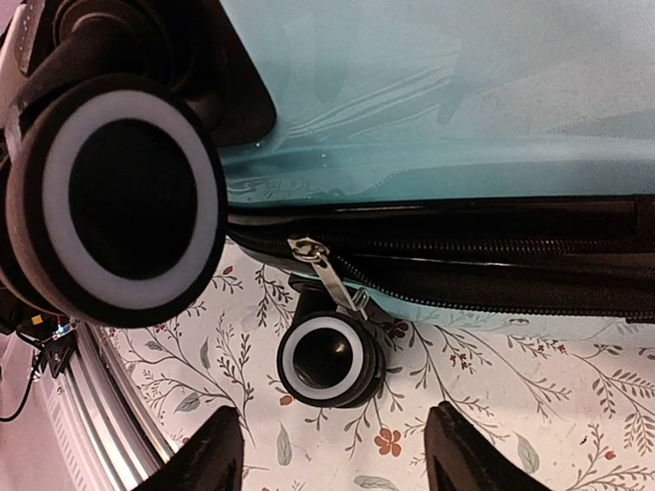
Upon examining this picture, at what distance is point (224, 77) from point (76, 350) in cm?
45.9

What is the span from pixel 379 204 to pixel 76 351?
0.461 meters

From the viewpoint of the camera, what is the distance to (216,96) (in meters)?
0.086

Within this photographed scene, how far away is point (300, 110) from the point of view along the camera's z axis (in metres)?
0.085

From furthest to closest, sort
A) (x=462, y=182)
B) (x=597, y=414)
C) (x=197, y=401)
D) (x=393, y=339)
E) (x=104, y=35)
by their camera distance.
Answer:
(x=197, y=401), (x=393, y=339), (x=597, y=414), (x=462, y=182), (x=104, y=35)

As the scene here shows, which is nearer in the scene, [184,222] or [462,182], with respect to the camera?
[184,222]

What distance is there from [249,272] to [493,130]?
0.822 ft

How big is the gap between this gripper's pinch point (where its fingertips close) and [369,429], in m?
0.121

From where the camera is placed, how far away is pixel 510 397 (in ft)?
0.554

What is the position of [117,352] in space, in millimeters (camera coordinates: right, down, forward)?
(-236, 120, 325)

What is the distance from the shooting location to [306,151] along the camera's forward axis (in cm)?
9.8

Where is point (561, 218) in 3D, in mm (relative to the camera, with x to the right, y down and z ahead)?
(68, -8, 87)

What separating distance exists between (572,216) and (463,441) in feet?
0.227

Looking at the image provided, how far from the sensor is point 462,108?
7.3 cm

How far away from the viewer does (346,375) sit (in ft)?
0.554

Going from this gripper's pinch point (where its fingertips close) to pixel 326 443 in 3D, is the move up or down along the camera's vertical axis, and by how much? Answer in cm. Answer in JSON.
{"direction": "down", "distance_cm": 7.6}

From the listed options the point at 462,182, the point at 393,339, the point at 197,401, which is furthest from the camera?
the point at 197,401

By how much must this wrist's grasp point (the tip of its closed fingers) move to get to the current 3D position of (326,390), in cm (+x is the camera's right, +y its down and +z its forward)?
(-0.3, 2.3, 7.6)

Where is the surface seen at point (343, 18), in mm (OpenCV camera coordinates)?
(3, -46, 60)

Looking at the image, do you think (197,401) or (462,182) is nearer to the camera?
(462,182)

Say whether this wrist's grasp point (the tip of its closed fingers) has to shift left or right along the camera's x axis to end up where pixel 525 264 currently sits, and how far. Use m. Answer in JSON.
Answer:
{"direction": "right", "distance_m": 0.059}

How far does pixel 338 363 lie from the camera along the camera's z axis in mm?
176

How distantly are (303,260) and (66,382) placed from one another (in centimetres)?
44.2

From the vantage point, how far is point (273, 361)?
245 mm

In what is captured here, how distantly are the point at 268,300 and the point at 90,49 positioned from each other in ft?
0.756

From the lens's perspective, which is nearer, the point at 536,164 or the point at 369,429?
the point at 536,164

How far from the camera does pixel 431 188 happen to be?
0.325 feet
